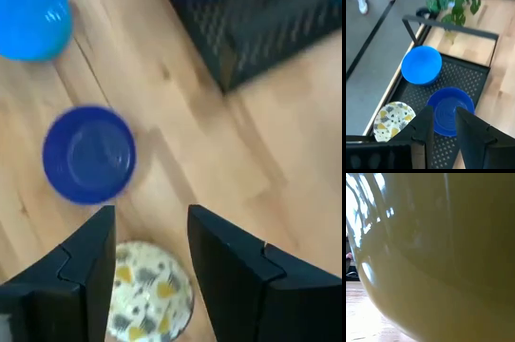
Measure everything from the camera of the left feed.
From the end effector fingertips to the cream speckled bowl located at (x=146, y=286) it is 12 inches.
